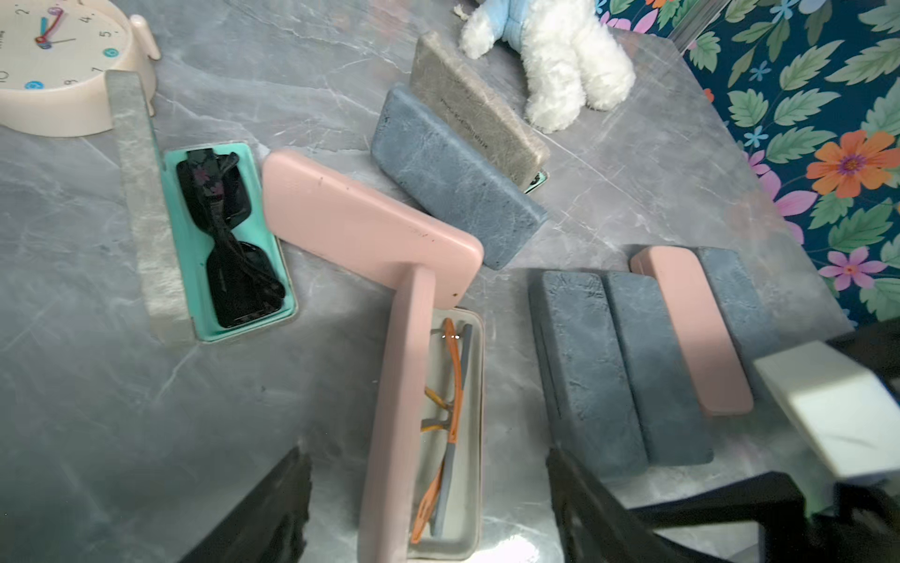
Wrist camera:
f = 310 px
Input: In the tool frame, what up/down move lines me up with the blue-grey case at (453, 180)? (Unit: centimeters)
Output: 4.1 cm up
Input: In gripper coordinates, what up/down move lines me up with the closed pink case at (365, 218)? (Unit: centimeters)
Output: 2.6 cm up
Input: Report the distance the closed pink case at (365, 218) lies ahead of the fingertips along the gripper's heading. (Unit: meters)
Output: 0.153 m
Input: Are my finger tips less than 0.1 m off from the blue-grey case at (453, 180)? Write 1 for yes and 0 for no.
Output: 0
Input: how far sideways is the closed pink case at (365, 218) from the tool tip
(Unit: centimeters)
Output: 5.0 cm to the left
